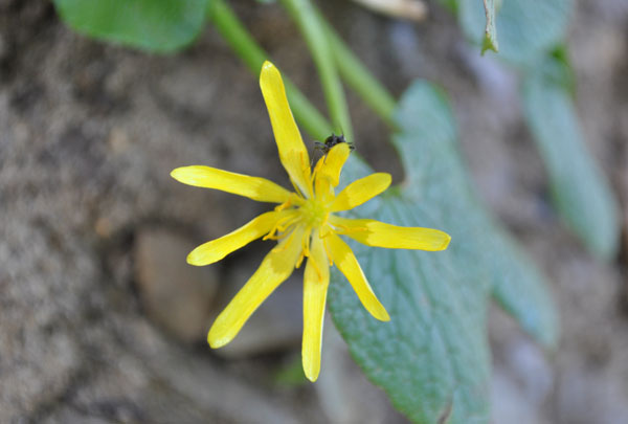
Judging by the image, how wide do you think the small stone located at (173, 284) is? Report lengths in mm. about 10 mm
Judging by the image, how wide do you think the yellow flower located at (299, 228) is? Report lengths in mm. about 30 mm
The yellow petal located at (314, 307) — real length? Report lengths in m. about 0.014 m
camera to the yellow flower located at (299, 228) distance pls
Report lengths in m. about 0.081 m
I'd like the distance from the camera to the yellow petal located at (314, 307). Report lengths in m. about 0.074 m
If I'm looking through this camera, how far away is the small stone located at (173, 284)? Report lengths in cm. about 10.2 cm
